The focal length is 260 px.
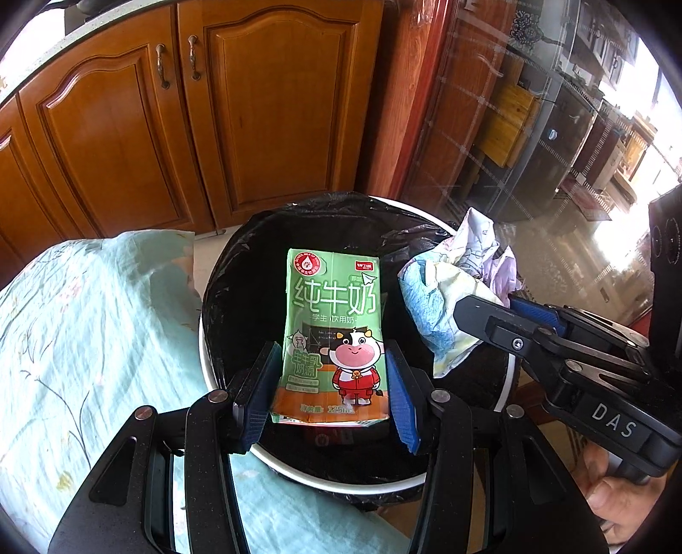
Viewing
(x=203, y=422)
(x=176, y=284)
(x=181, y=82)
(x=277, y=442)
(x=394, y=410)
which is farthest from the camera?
(x=181, y=82)

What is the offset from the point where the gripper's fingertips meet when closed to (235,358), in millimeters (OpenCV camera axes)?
(-52, 9, 6)

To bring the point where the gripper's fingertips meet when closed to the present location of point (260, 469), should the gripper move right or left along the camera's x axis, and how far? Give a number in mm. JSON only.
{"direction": "left", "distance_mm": 38}

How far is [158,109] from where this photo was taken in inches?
15.98

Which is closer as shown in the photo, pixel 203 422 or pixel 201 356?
pixel 203 422

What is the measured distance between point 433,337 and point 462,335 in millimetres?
16

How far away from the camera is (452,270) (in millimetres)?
122

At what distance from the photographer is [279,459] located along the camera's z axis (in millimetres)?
102

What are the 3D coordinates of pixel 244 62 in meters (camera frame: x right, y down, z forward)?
(-0.181, -0.471, 0.403)

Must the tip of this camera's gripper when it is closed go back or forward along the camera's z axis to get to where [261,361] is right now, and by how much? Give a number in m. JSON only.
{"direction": "back", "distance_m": 0.033}

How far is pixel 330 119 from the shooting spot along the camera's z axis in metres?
0.600

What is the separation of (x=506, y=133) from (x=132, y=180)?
118.5 cm

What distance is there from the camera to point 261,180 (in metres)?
0.700

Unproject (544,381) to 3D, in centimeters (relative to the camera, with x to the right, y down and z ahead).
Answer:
(8.0, 3.7, 6.7)

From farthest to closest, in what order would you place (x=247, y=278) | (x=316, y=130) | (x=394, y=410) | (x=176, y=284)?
(x=316, y=130), (x=176, y=284), (x=247, y=278), (x=394, y=410)

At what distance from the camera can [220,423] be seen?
0.218ft

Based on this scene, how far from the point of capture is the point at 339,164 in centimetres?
73.2

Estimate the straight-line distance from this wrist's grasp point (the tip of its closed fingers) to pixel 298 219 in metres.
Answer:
0.094

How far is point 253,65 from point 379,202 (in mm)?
505

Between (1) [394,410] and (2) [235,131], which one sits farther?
(2) [235,131]

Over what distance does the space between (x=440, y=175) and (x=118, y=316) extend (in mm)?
596

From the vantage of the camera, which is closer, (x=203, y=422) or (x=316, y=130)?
(x=203, y=422)

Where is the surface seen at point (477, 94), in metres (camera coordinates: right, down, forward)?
(0.268, -0.334, 0.327)

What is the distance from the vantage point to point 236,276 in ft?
0.521

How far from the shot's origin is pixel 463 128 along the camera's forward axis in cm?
39.7

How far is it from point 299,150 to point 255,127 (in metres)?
0.143

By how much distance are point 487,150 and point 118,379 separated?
1154 mm
